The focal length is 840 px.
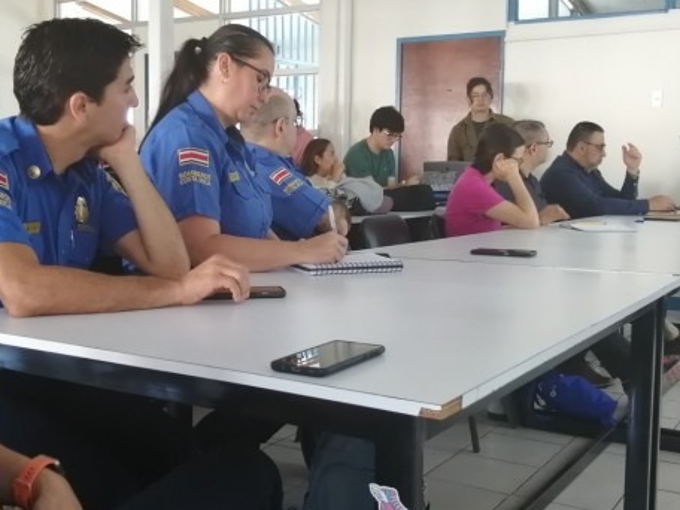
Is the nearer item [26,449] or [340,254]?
[26,449]

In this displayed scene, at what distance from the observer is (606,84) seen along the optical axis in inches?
231

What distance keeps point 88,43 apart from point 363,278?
0.71 metres

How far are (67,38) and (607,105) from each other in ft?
16.5

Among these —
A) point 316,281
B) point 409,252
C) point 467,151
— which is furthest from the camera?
point 467,151

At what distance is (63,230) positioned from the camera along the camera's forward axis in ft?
5.11

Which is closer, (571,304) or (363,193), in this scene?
(571,304)

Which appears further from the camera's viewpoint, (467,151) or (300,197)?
(467,151)

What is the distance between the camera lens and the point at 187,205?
5.86 feet

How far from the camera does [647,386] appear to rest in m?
1.66

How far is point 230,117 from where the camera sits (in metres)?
1.99

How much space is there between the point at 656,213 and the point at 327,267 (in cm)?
274

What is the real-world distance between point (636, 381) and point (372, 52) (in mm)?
5626

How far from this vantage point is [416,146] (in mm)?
6812

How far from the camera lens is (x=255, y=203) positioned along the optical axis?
2059mm

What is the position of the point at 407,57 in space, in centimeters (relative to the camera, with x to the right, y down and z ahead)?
(54, -159, 678)

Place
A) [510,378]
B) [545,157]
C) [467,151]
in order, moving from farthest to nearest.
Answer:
[467,151], [545,157], [510,378]

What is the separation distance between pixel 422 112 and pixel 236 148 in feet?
16.1

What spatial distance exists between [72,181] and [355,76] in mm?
5670

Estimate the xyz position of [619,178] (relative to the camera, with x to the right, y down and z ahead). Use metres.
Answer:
(1.92, -0.53, 5.86)

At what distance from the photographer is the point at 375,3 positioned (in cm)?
690

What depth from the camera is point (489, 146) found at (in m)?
3.41

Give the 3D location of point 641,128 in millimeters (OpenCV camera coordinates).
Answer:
(2046, -855, 5796)
